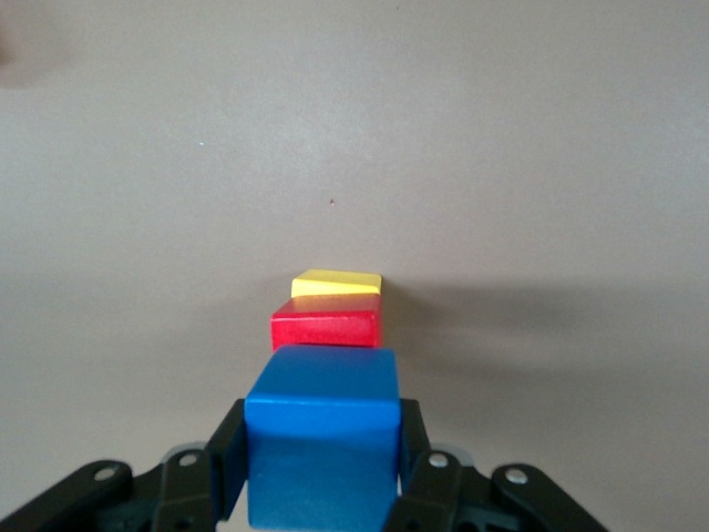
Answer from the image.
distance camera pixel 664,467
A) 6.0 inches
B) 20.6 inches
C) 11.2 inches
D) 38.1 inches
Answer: C) 11.2 inches
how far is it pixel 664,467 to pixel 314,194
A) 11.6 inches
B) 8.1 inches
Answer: A) 11.6 inches
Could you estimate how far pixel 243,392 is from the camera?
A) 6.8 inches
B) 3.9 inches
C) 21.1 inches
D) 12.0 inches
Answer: D) 12.0 inches
